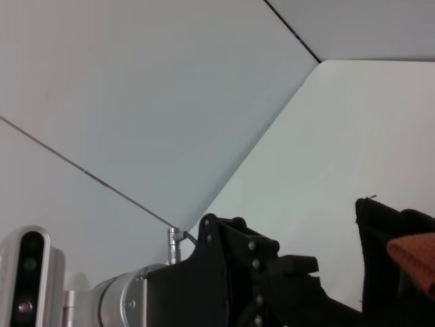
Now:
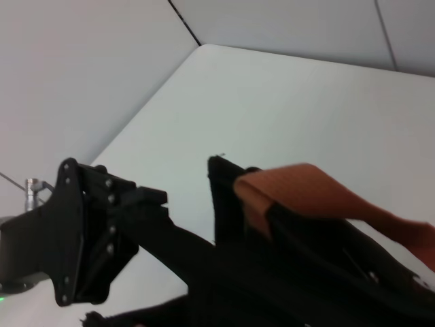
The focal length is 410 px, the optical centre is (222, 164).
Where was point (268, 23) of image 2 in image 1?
[399, 30]
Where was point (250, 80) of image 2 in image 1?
[381, 95]
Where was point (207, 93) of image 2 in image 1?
[332, 114]
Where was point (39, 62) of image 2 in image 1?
[166, 102]
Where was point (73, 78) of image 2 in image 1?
[196, 113]
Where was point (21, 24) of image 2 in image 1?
[148, 69]
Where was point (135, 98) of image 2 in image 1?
[256, 125]
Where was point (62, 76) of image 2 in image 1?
[187, 112]
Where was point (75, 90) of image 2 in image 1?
[199, 124]
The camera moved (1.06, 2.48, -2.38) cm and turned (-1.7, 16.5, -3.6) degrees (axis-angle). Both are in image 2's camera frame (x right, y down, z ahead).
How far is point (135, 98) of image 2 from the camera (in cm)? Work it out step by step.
In image 1: (256, 125)
Lens distortion: small
With the camera's turn undone = (256, 125) rotated by (1.7, -16.5, 3.6) degrees = (139, 110)
Disparity in y = 110 − 98 = 12 px
Pixels from centre = 110 − 164 = -54 px
Depth = (focal length × move down − pixels from centre × move ahead) / disparity = (410 × 2.48 − (-54) × (-2.38)) / 12 = (1016.8 − 128.52) / 12 = 888.28 / 12 = 74.0 cm
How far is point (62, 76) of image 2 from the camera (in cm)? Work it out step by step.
In image 1: (187, 112)
Lens distortion: small
With the camera's turn undone = (187, 112) rotated by (1.7, -16.5, 3.6) degrees = (65, 89)
Disparity in y = 89 − 76 = 13 px
Pixels from centre = 89 − 164 = -75 px
Depth = (focal length × move down − pixels from centre × move ahead) / disparity = (410 × 2.48 − (-75) × (-2.38)) / 13 = (1016.8 − 178.5) / 13 = 838.3 / 13 = 64.5 cm
